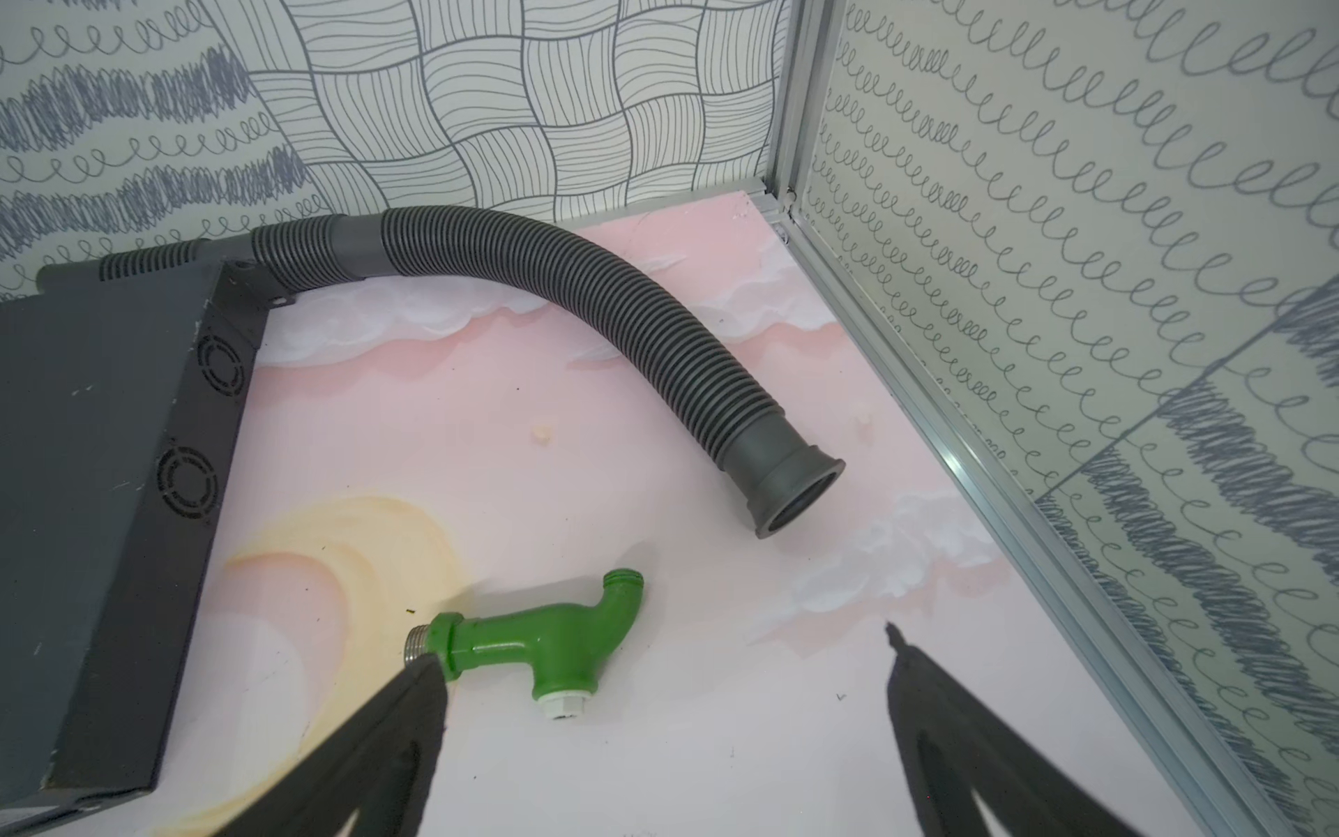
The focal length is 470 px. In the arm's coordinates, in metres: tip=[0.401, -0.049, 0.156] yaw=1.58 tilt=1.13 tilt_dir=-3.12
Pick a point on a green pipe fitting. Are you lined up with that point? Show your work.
Green pipe fitting: pixel (551, 637)
Going straight down, the gripper lands at: (671, 746)
Error right in the picture ≈ -0.053 m
Error up in the picture ≈ 0.034 m
Picture right, in the arm's axes = (cos(yaw), sin(yaw)) = (cos(1.58), sin(1.58)) = (-0.009, 1.000)
Picture up, in the arm's axes = (-sin(yaw), cos(yaw)) = (-1.000, -0.009)
Move = error right × picture right + error up × picture up = -0.053 × (-0.009, 1.000) + 0.034 × (-1.000, -0.009) = (-0.034, -0.053) m
New position = tip + move = (0.401, -0.049) + (-0.034, -0.053) = (0.367, -0.102) m
Length of the move = √((-0.034)² + (-0.053)²) = 0.063 m
Lined up (within 0.02 m)? 0.063 ≥ 0.02, so no
